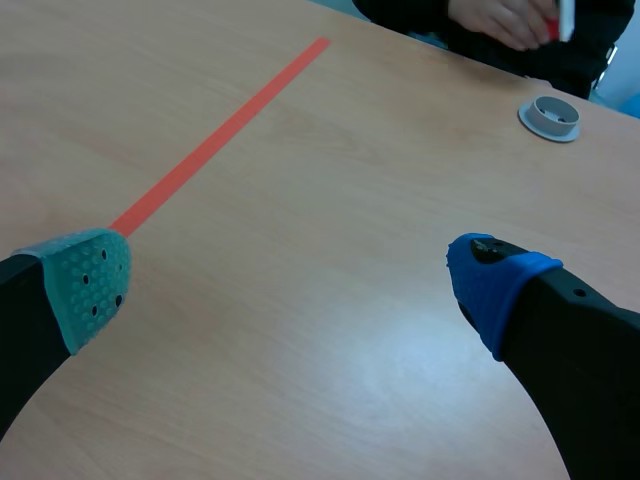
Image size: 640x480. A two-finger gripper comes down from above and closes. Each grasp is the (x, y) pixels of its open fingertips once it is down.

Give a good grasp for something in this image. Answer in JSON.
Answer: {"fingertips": [[517, 102], [579, 134]]}

